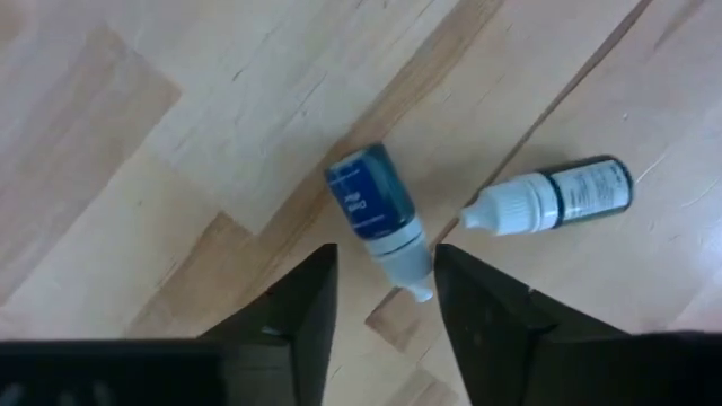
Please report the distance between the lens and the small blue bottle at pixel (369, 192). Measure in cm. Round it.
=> 10 centimeters.
